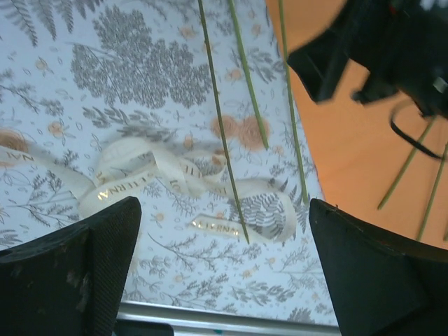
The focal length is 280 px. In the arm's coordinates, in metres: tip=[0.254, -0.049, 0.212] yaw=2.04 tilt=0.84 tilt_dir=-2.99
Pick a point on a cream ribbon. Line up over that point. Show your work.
Cream ribbon: pixel (178, 173)
Where the gripper would land: (176, 173)
Gap right in the picture ~ 0.002 m
Gap up in the picture ~ 0.000 m
Picture right, in the arm's axes = (cos(yaw), sin(yaw)) = (cos(2.04), sin(2.04)) = (-0.452, 0.892)
Picture up, in the arm's axes = (-sin(yaw), cos(yaw)) = (-0.892, -0.452)
Move = gap right * picture right + gap up * picture up = 0.002 * (-0.452, 0.892) + 0.000 * (-0.892, -0.452) = (-0.001, 0.002) m
Goal = tip + move = (0.254, -0.049) + (-0.001, 0.002) = (0.253, -0.047) m
Distance to move = sqrt((-0.001)**2 + 0.002**2) = 0.002 m
Lined up already (within 0.02 m)? 0.002 < 0.02, so yes
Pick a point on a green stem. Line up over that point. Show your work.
Green stem: pixel (248, 77)
Where the gripper would land: (176, 173)
Gap right in the picture ~ 0.098 m
Gap up in the picture ~ 0.118 m
Picture right, in the arm's axes = (cos(yaw), sin(yaw)) = (cos(2.04), sin(2.04)) = (-0.452, 0.892)
Picture up, in the arm's axes = (-sin(yaw), cos(yaw)) = (-0.892, -0.452)
Move = gap right * picture right + gap up * picture up = 0.098 * (-0.452, 0.892) + 0.118 * (-0.892, -0.452) = (-0.150, 0.034) m
Goal = tip + move = (0.254, -0.049) + (-0.150, 0.034) = (0.104, -0.015) m
Distance to move = sqrt((-0.150)**2 + 0.034**2) = 0.154 m
Lined up already (within 0.02 m)? 0.154 >= 0.02, so no
